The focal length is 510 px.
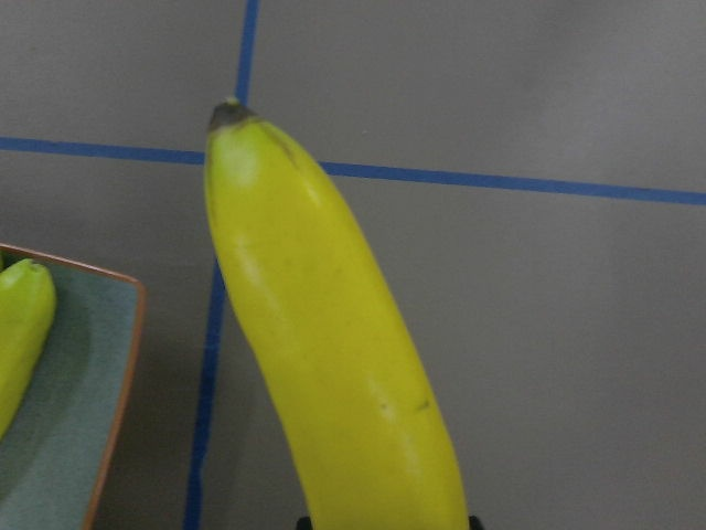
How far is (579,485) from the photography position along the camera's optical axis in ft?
1.026

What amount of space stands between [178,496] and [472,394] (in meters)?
0.197

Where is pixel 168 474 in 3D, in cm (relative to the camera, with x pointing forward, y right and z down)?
(32.6, -11.8, 13.2)

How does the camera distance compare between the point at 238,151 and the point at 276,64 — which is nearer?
the point at 238,151

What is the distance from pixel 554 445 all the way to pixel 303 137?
0.875ft

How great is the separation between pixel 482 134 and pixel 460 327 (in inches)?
5.51

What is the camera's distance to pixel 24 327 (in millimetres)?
274

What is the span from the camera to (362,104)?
0.377m

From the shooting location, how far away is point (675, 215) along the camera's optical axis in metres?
0.347

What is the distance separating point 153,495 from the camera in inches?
12.74

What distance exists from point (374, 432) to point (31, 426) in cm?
22.2

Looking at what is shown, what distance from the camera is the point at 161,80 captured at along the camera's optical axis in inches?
15.37

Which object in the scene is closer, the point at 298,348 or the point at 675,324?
the point at 298,348

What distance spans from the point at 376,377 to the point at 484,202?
24.8 centimetres

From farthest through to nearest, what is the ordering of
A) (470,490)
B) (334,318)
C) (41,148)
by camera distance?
(41,148) > (470,490) > (334,318)

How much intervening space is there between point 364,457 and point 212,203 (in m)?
0.081

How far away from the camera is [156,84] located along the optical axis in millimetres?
390

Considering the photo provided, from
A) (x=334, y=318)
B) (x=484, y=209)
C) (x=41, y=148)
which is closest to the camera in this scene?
(x=334, y=318)

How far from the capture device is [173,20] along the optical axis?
0.402m

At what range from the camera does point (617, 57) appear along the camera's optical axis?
0.376 meters

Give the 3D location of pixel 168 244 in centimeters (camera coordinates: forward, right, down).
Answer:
(36.1, -13.0, -1.6)

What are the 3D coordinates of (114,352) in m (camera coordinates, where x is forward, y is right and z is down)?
(0.273, -0.127, 0.046)

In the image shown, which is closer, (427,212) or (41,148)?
(427,212)
